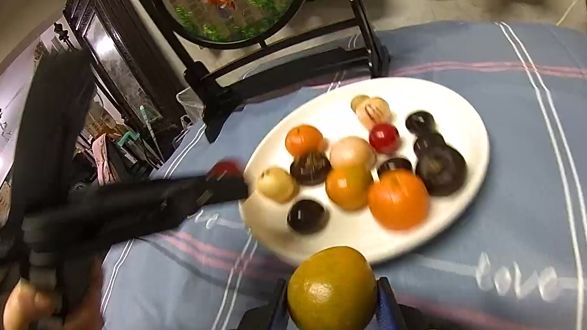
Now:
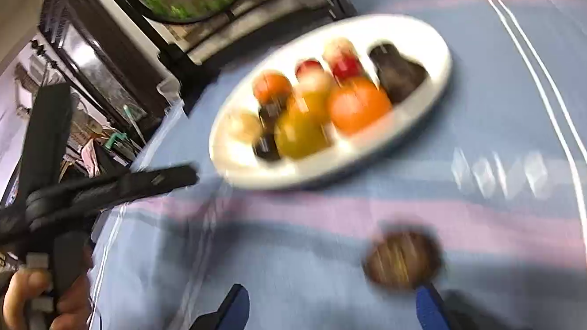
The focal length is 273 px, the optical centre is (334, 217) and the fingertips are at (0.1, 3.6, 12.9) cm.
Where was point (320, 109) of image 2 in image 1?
[357, 183]
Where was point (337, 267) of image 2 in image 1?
out of view
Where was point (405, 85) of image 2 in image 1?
[442, 172]
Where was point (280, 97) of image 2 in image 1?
[314, 154]
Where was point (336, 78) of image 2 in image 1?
[373, 147]
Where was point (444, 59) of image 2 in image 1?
[484, 153]
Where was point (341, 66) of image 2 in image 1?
[378, 135]
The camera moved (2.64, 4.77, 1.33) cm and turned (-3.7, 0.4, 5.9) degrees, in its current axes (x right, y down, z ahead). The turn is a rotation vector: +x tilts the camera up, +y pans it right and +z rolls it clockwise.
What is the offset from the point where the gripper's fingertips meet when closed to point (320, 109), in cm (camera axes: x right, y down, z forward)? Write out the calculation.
In image 1: (357, 183)
Lens distortion: too large to triangulate
Estimated depth ~ 20.8 cm
Right of the camera ~ -1.1 cm
Down from the camera ~ -8.7 cm
From the fingertips = (right, down, depth) - fingertips = (-1.1, -8.7, 20.8) - (0.1, 3.6, 12.9) = (-1.2, -12.3, 7.9) cm
Between the fingers? no
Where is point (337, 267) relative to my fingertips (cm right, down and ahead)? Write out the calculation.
In image 1: out of view, so can't triangulate
Estimated depth ~ 17.1 cm
Right of the camera = (x - centre x) * depth / focal length = (337 - 334) * 17.1 / 273 = 0.2 cm
Down from the camera = (y - centre y) * depth / focal length = (267 - 217) * 17.1 / 273 = 3.1 cm
From the fingertips = (right, down, depth) - fingertips = (0.2, 3.1, 17.1) - (0.1, 3.6, 12.9) = (0.1, -0.5, 4.2) cm
Between the fingers? no
